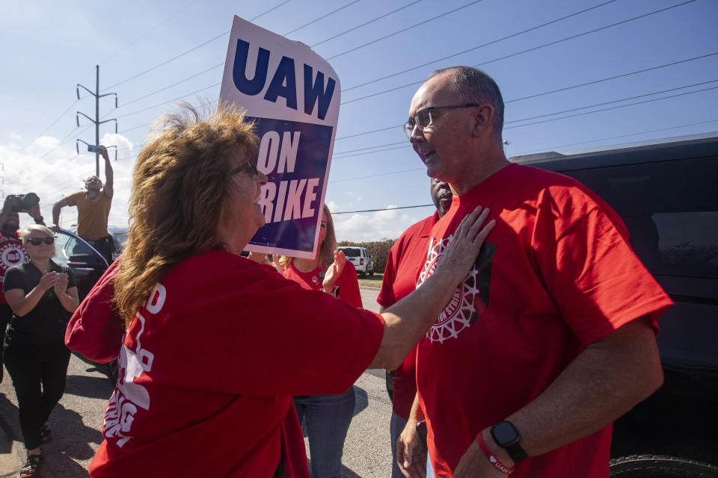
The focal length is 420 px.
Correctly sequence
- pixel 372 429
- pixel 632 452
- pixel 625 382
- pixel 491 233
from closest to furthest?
1. pixel 625 382
2. pixel 491 233
3. pixel 632 452
4. pixel 372 429

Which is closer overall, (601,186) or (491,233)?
(491,233)

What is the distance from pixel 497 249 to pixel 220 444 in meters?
0.98

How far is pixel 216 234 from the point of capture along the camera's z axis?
1.27 meters

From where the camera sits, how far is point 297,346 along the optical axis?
1.09 meters

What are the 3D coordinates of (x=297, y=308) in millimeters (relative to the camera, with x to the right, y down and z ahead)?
(-162, 183, 1102)

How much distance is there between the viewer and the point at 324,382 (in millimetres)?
1139

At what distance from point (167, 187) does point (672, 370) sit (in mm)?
1993

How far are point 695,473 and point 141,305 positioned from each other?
2072 millimetres

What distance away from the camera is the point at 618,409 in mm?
1044

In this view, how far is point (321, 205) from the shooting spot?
2.23 m

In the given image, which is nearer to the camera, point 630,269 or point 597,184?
point 630,269

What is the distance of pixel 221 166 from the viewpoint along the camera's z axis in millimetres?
1287

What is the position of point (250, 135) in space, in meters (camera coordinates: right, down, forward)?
(-0.37, -0.36, 1.45)

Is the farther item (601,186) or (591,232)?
(601,186)

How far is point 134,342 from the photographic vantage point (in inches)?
48.1

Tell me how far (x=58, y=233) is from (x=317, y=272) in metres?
4.90

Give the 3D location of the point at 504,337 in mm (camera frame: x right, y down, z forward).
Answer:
(437, 298, 1264)

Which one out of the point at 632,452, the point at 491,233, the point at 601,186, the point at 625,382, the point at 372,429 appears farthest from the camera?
the point at 372,429

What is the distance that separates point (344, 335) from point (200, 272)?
431 mm

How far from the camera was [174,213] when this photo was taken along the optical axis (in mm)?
1237

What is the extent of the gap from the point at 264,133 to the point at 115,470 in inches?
58.6

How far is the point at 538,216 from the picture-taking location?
1229 millimetres
